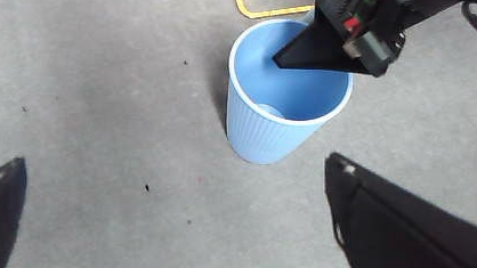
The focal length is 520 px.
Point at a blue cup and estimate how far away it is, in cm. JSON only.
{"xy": [285, 104], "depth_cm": 42.9}
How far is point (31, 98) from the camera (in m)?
0.451
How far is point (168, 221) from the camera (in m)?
0.401
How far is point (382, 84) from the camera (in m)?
0.473
